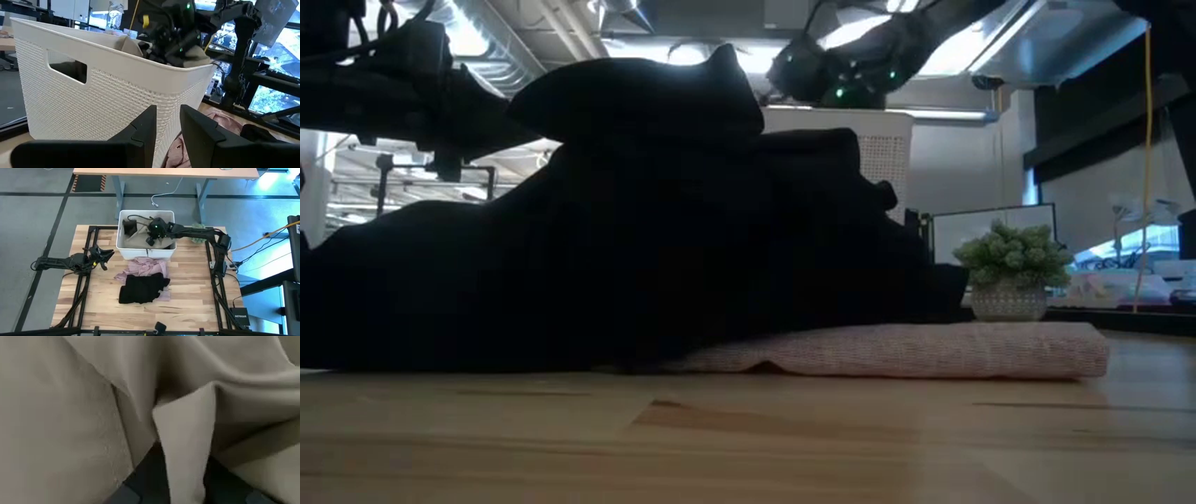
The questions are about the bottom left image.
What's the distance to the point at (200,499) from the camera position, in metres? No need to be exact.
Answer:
Approx. 0.07 m.
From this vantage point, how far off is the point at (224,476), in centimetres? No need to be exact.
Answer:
Approx. 8 cm.
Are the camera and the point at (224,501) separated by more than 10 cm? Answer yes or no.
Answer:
No.
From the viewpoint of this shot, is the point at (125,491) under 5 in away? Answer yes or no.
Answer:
Yes.
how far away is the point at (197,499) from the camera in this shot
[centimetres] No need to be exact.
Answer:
Approx. 8 cm.
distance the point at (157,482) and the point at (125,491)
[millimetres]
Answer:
Approx. 8 mm.
